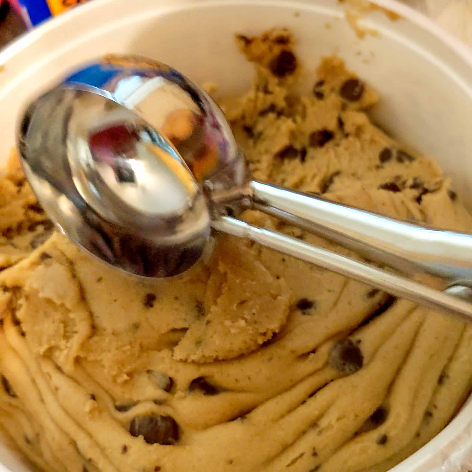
How long is the chocolate chip at column 155, row 429 in reality (cm)?
~1.1cm

